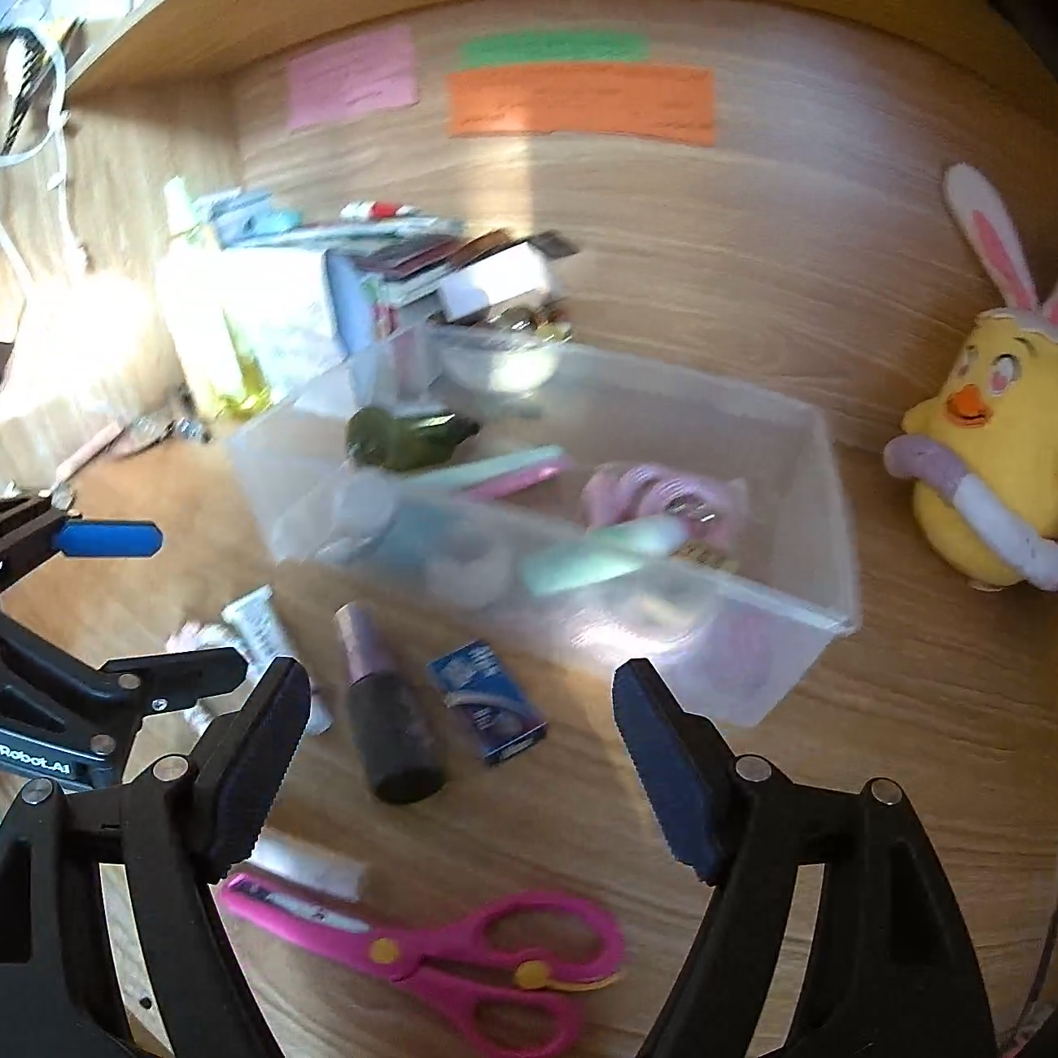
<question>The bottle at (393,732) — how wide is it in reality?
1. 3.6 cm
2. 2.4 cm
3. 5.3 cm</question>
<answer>2.</answer>
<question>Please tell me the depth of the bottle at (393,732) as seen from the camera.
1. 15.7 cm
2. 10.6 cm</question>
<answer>1.</answer>
